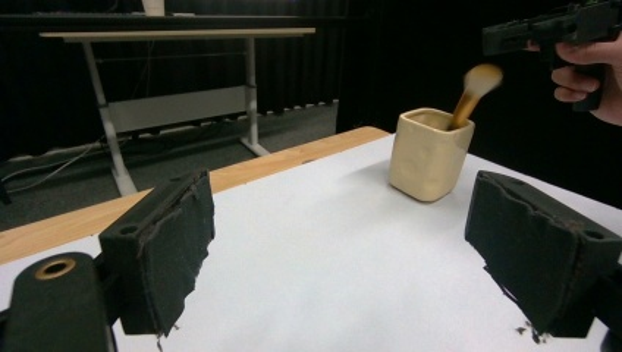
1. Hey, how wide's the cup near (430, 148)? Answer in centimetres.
9.9
